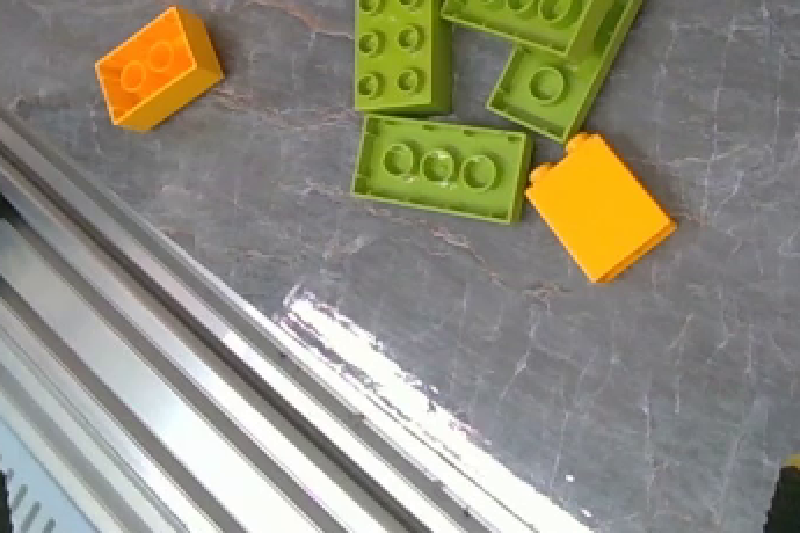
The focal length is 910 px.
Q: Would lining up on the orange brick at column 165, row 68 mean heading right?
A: No.
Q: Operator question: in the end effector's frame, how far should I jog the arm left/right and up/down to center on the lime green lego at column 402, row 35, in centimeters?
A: Move the gripper 0.7 cm to the right and 3.3 cm down.
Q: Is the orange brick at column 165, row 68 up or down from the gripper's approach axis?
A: To aim directly at the orange brick at column 165, row 68, the end effector must shift, in its own frame, down.
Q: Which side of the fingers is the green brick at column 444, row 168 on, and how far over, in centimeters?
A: Looks like 2.2 cm to the right.
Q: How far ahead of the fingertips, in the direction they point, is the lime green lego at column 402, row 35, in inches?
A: About 9.8 in.
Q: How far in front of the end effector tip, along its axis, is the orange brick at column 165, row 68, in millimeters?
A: Estimated 287 mm.
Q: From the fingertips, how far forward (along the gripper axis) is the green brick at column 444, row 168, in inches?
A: 8.8 in.
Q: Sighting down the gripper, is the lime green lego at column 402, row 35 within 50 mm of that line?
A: Yes.
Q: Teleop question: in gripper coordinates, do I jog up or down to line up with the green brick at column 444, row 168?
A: To aim directly at the green brick at column 444, row 168, the end effector must shift, in its own frame, down.
